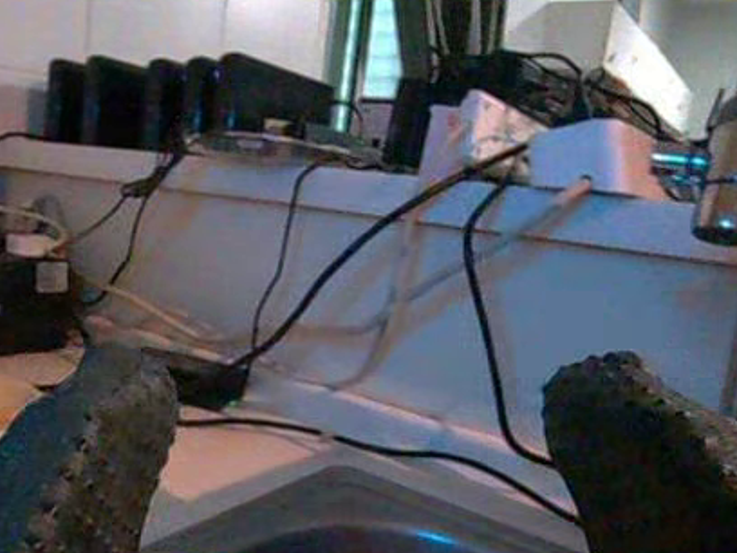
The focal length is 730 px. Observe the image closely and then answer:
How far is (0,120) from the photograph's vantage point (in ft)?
3.085

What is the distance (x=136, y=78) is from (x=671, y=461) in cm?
90.7

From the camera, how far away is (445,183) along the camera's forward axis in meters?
0.556

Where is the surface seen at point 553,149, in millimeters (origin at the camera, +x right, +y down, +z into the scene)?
(123, -85, 502)

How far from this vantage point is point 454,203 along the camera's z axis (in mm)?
557

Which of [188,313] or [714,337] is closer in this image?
[714,337]

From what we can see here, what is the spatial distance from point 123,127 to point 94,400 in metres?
0.873

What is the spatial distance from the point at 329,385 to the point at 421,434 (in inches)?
3.98

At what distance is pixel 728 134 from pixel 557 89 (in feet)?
1.209

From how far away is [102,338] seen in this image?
0.795 m

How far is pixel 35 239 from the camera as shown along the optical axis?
2.574 feet

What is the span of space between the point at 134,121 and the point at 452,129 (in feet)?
1.488

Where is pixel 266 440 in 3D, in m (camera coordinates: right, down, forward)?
(-0.088, 0.140, 0.612)

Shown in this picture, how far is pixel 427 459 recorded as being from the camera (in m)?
0.590

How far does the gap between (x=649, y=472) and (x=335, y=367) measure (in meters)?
0.572

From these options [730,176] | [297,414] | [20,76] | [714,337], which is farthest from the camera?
[20,76]

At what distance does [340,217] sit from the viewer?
2.024 ft

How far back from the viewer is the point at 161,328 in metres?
0.760

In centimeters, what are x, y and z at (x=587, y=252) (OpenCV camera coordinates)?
(14.9, -1.6, 51.1)

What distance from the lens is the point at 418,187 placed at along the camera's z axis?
22.64 inches

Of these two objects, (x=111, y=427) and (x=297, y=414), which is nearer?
(x=111, y=427)

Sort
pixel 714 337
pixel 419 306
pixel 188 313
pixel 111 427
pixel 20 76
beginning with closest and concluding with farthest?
pixel 111 427 → pixel 714 337 → pixel 419 306 → pixel 188 313 → pixel 20 76

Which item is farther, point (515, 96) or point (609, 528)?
point (515, 96)
